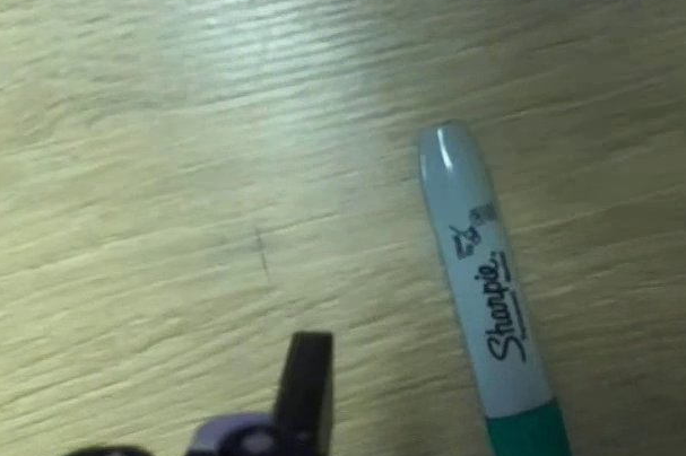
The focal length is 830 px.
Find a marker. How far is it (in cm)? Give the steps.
Pixel: (524, 427)
Edges: (466, 345), (530, 328)
Apparent span = √((530 − 466)² + (345 − 328)²) = 66 px
Real span ≈ 2.0 cm
Depth = focal length × real span ÷ apparent span = 830 × 2.0 ÷ 66 = 25.2 cm
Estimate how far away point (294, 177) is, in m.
0.25
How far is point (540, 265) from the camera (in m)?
0.26
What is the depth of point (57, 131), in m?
0.25
